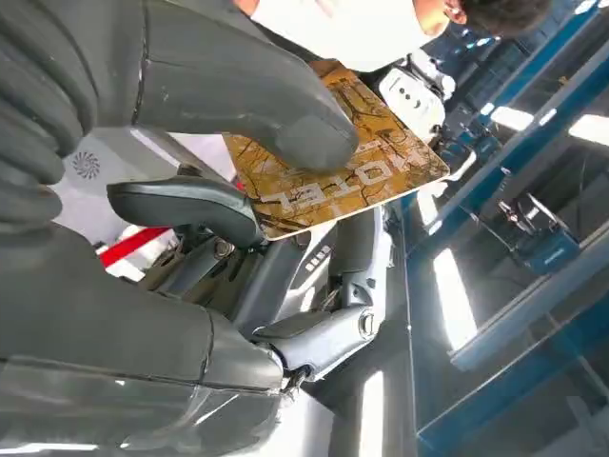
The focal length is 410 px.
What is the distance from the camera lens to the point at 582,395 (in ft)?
6.500

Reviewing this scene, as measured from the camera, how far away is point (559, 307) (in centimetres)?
250.4

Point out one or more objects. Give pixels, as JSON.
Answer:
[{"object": "card", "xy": [378, 173]}]

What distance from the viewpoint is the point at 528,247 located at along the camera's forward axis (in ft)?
7.197

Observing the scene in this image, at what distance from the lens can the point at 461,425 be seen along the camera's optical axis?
237.4cm

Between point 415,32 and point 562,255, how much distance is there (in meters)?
1.764

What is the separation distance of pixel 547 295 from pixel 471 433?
0.968 meters

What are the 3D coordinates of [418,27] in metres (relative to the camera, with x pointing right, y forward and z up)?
(0.255, 0.900, 0.451)

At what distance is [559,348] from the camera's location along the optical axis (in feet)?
6.778

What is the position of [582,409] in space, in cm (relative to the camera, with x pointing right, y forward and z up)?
(141.4, 194.1, -92.5)

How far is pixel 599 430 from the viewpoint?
182.3cm

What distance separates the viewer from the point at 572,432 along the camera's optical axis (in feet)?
6.320

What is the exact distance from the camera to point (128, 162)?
1.375m
